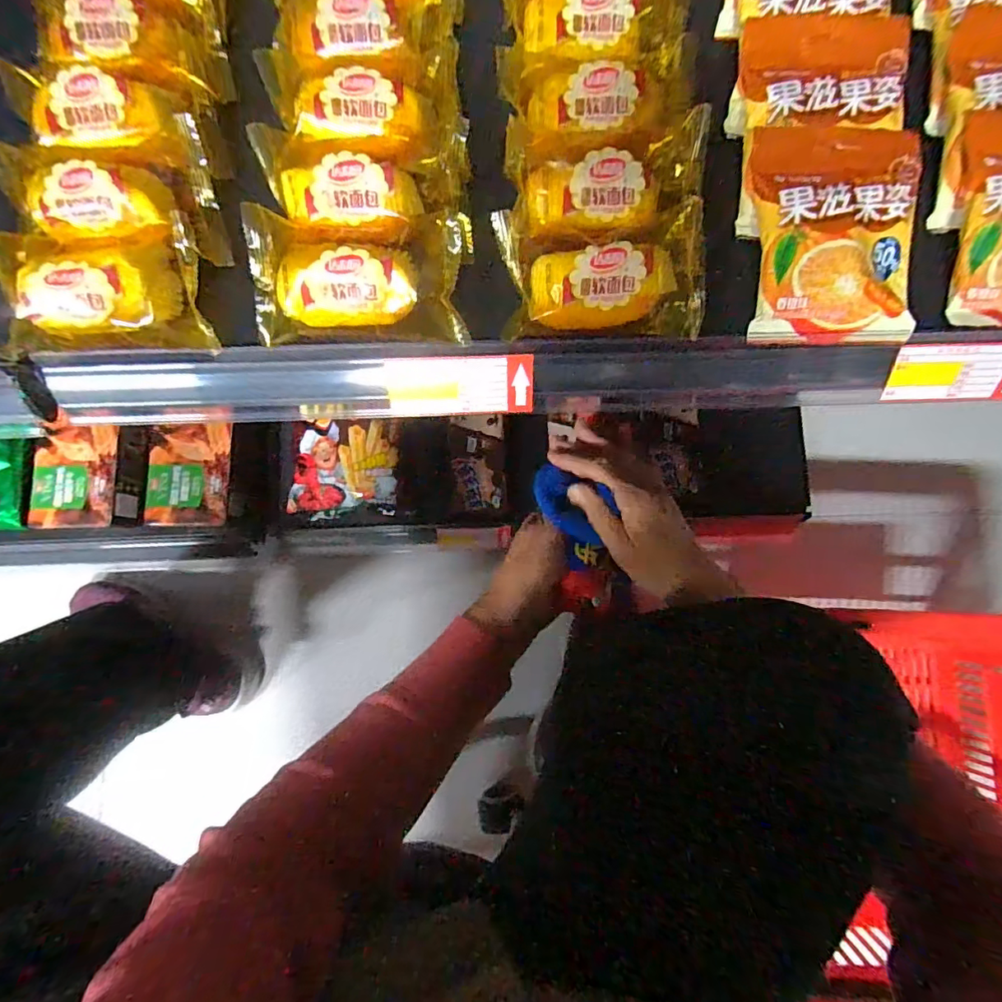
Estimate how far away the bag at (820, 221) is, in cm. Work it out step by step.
Edge pixels: (832, 127), (832, 344)
Physical span ~ 13.3 cm
Apparent span = 344 - 127 = 217 px
Focal length ~ 500 px
Distance from the camera = focal length * physical span / apparent span = 500 * 13.3 / 217 = 30.6 cm
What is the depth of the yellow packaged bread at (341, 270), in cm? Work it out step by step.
Edge pixels: (248, 264), (463, 260)
Physical span ~ 12.3 cm
Apparent span = sqrt((463 - 248)**2 + (264 - 260)**2) = 215 px
Distance from the camera = focal length * physical span / apparent span = 500 * 12.3 / 215 = 28.6 cm
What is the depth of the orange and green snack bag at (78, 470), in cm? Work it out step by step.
Edge pixels: (71, 424), (71, 528)
Physical span ~ 12.2 cm
Apparent span = 528 - 424 = 104 px
Distance from the camera = focal length * physical span / apparent span = 500 * 12.2 / 104 = 58.7 cm
